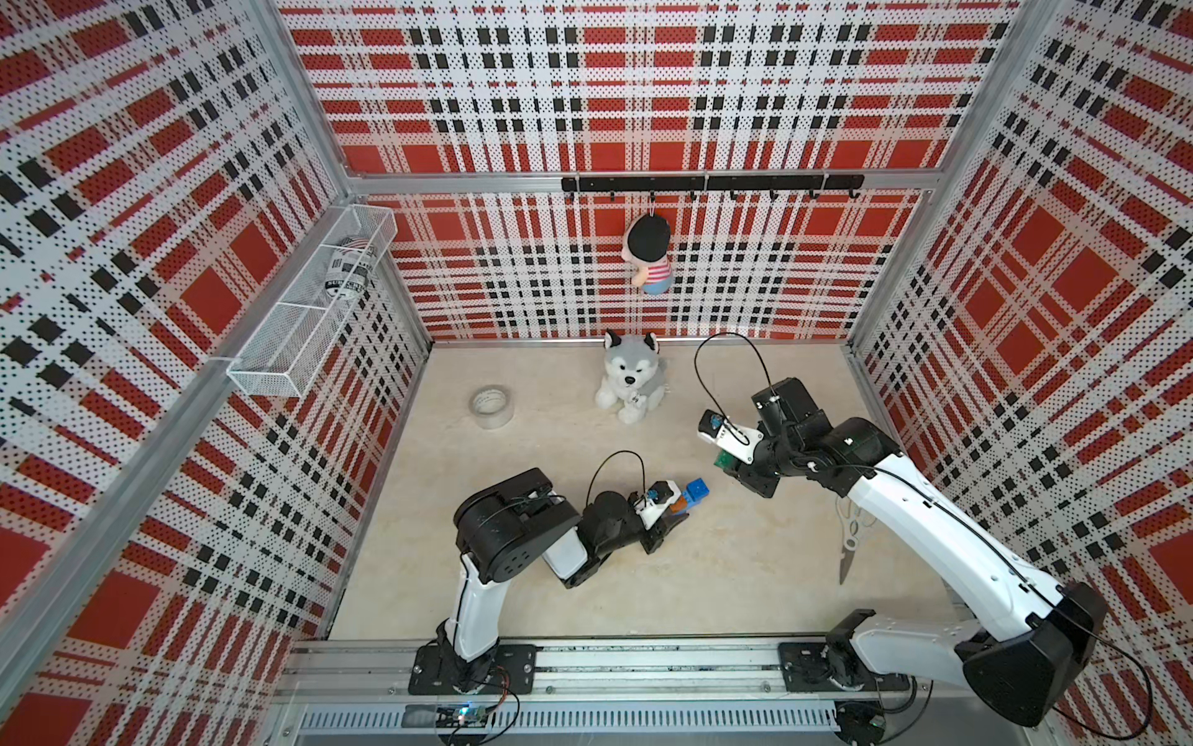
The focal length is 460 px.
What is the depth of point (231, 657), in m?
0.655
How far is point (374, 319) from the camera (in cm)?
105.3
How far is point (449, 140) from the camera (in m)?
0.865
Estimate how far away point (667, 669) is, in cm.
76.2
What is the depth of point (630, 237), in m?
0.937
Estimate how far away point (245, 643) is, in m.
0.679
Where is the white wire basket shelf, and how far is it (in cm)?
(282, 355), 69.8 cm
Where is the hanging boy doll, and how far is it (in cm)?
(647, 240), 94.4 cm
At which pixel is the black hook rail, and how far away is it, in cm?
(812, 183), 90.1 cm
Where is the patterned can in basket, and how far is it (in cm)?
(352, 262), 79.1 cm
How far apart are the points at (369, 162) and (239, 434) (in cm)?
55.9
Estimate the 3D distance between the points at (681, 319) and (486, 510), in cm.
86.9
